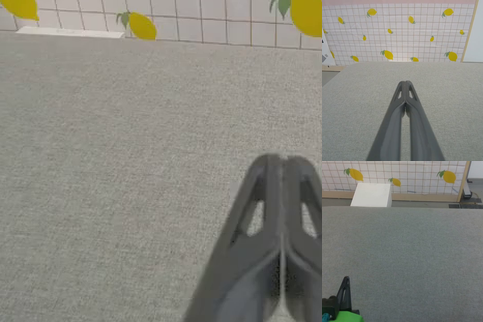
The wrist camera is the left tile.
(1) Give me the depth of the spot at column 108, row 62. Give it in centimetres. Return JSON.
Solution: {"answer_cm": 44.2}
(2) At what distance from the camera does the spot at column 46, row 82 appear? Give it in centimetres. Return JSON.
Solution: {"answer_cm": 41.7}
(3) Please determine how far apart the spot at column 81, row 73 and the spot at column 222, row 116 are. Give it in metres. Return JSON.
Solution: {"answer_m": 0.136}
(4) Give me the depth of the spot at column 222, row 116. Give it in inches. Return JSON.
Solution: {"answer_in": 13.8}
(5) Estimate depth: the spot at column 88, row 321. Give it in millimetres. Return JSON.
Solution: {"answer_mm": 236}
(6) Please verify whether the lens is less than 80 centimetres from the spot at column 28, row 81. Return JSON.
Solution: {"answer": true}
